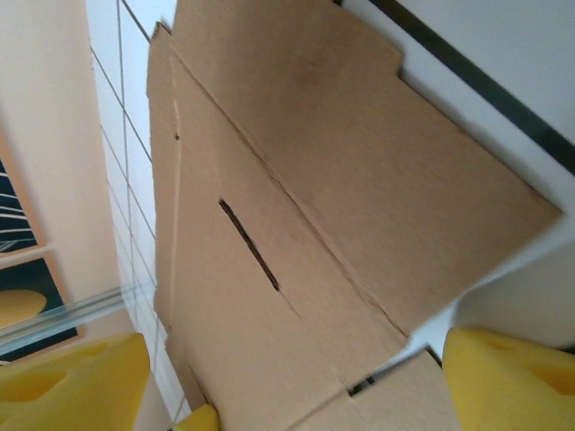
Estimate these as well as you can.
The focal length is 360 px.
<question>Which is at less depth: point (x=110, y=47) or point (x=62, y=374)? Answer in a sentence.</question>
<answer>Point (x=62, y=374) is the nearer one.</answer>
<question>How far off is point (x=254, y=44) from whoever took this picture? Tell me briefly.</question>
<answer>Maybe 12.9 cm.</answer>
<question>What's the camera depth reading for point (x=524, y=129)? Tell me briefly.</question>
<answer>Estimated at 6.9 cm.</answer>
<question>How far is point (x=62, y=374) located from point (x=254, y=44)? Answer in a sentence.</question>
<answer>The distance is about 11.7 cm.</answer>
